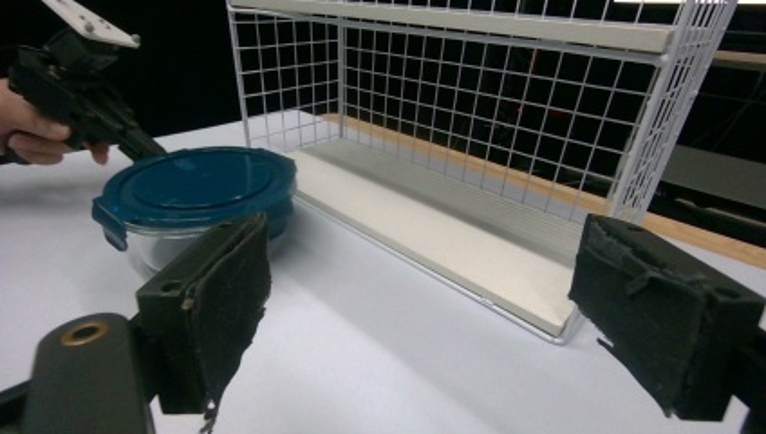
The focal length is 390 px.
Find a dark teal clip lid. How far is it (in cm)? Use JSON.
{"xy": [194, 190], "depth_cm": 31.2}
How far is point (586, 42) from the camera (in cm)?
19.4
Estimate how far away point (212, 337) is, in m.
0.069
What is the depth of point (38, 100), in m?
0.327
